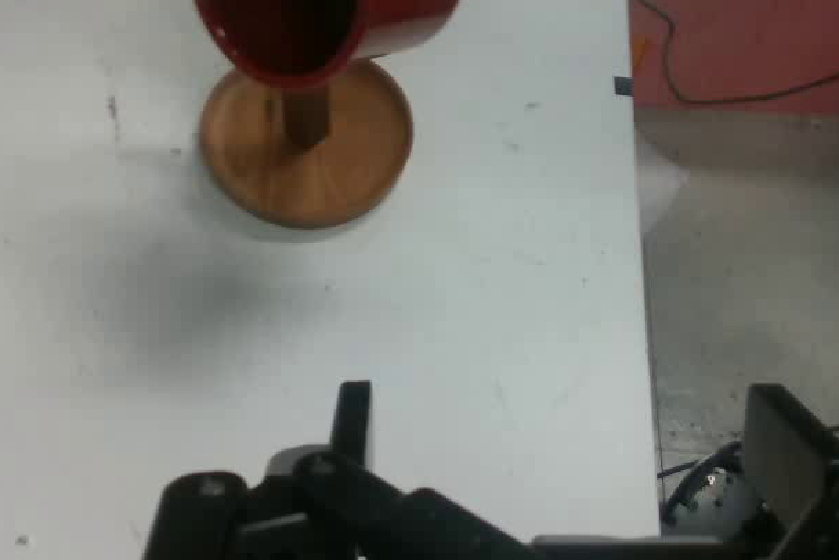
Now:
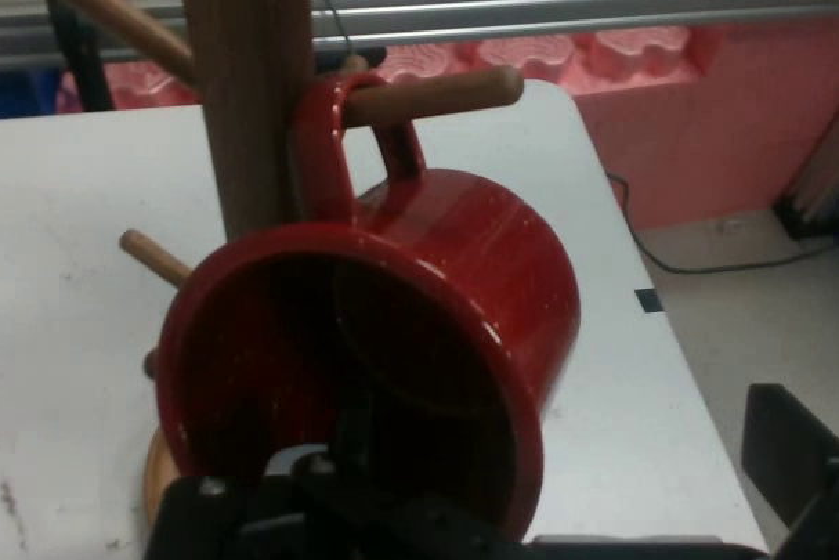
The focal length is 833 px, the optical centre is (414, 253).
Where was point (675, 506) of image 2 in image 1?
[581, 226]
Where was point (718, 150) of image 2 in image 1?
[807, 40]
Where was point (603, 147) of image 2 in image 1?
[691, 12]
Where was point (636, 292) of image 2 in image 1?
[615, 78]
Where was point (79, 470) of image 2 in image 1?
[162, 102]
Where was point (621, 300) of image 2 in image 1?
[599, 82]
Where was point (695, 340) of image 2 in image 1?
[737, 217]
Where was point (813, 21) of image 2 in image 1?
out of view
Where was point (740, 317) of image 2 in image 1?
[787, 207]
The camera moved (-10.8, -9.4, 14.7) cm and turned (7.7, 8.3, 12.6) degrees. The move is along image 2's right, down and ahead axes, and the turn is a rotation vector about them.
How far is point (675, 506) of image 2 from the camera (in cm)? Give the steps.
Same point in image 1: (581, 226)
Lens distortion: small
Corrected for the turn = (581, 226) rotated by (-7.7, -8.3, -12.6) degrees = (462, 315)
Shift in x = 462 - 675 = -213 px
Pixels from centre = 462 - 414 = 48 px
Depth = (focal length × move right - pixels from centre × move ahead) / shift = (833 × (-10.8) - 48 × 14.7) / (-213) = (-8996.4 - 705.6) / (-213) = -9702 / (-213) = 45.5 cm
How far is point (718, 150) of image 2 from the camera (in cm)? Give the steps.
Same point in image 1: (807, 40)
Lens distortion: small
Corrected for the turn = (807, 40) rotated by (-7.7, -8.3, -12.6) degrees = (621, 102)
Shift in x = 621 - 718 = -97 px
Pixels from centre = 621 - 414 = 207 px
Depth = (focal length × move right - pixels from centre × move ahead) / shift = (833 × (-10.8) - 207 × 14.7) / (-97) = (-8996.4 - 3042.9) / (-97) = -12039.3 / (-97) = 124.1 cm
